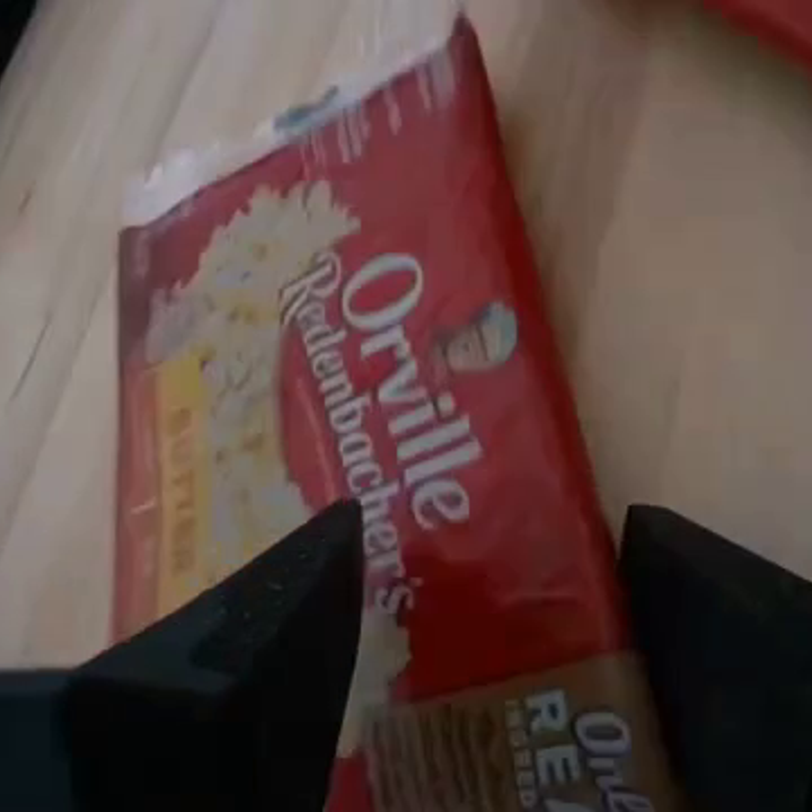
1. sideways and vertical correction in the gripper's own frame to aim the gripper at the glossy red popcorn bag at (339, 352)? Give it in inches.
1.1 inches to the left and 0.8 inches up
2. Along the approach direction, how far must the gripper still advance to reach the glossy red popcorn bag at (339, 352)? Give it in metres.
about 0.031 metres
